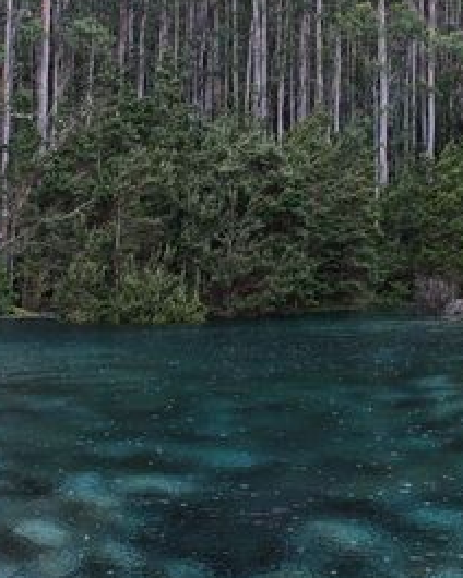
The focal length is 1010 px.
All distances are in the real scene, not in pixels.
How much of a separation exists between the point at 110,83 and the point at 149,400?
20.1 metres

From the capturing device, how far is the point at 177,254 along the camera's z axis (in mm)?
21889

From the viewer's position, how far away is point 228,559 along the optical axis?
359 centimetres

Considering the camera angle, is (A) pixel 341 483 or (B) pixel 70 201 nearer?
(A) pixel 341 483

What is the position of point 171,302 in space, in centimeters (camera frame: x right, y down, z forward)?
(-115, 25, 1919)

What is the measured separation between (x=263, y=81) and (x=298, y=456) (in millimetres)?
28891

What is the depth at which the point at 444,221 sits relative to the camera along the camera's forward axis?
26.3 m

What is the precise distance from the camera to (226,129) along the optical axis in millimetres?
24051

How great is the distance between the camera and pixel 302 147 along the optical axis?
1038 inches

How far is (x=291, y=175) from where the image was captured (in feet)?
76.8

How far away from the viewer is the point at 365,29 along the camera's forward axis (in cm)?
3584

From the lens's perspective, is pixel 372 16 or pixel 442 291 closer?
pixel 442 291

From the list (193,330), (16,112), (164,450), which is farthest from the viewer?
(16,112)

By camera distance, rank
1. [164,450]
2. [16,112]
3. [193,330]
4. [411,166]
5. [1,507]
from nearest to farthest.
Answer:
[1,507] < [164,450] < [193,330] < [16,112] < [411,166]

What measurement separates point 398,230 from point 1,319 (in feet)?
40.8

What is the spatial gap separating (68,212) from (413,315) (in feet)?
25.5

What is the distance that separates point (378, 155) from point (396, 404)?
26.8m

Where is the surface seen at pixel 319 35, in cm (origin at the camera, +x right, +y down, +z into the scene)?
(323, -927, 3720)

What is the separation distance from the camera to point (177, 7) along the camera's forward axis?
38.9m

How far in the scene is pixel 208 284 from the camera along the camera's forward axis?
22115 mm

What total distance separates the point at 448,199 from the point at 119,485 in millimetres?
22396

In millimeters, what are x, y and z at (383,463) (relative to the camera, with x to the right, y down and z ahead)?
(805, 928, 5329)
